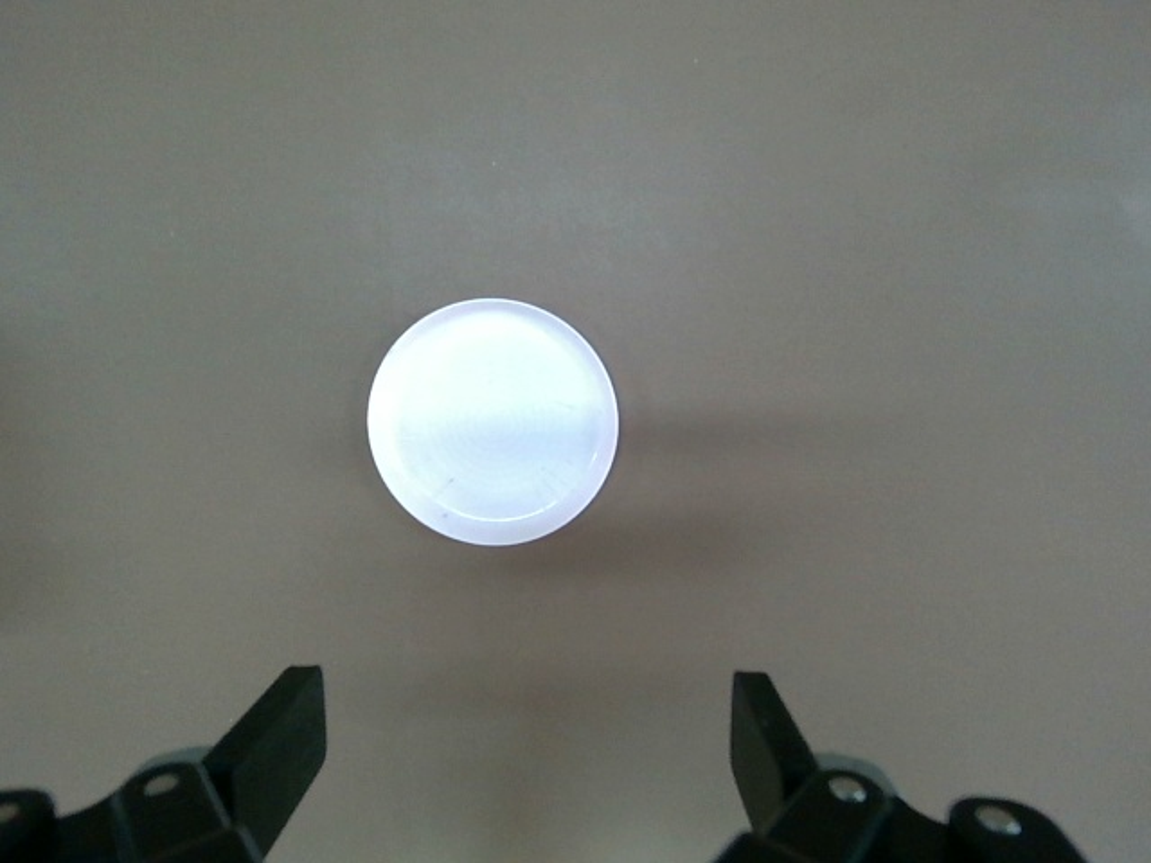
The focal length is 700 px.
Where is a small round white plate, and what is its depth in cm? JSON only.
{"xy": [493, 414], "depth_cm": 53.3}
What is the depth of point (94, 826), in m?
0.103
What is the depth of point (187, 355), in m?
0.521
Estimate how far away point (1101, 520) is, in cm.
55.2
